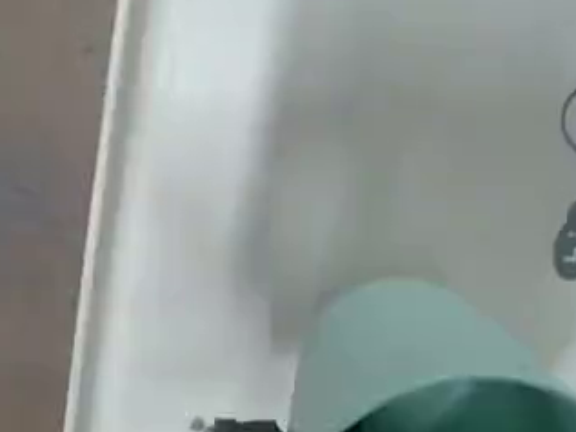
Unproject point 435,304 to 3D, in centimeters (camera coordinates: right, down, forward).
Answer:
(3.9, 2.3, 18.4)

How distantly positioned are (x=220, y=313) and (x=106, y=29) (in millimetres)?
87

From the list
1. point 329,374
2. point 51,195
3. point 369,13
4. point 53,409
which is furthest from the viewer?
point 53,409

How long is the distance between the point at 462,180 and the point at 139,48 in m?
0.10

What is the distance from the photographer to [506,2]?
185 mm

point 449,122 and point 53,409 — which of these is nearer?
point 449,122

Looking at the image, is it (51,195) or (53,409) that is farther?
(53,409)

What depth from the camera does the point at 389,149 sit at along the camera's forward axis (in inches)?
7.81

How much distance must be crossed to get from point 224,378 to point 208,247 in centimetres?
4.4

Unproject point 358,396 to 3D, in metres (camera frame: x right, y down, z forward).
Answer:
(0.014, 0.034, 0.132)

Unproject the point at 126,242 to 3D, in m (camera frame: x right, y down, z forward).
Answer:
(-0.047, 0.008, 0.209)

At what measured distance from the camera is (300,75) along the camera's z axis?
193mm

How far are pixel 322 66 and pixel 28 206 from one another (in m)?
0.09

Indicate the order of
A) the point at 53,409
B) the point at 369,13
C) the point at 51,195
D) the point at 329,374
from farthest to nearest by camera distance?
1. the point at 53,409
2. the point at 51,195
3. the point at 369,13
4. the point at 329,374

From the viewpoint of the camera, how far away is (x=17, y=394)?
0.23 m

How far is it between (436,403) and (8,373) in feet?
0.44

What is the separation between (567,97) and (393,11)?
5.4 centimetres

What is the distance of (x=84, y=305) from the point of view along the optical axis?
0.701ft

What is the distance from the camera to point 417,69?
0.19 m

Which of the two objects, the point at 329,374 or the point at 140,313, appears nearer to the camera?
the point at 329,374

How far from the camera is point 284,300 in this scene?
0.21 meters

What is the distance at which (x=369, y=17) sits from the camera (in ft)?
0.61

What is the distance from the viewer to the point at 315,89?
7.63 inches
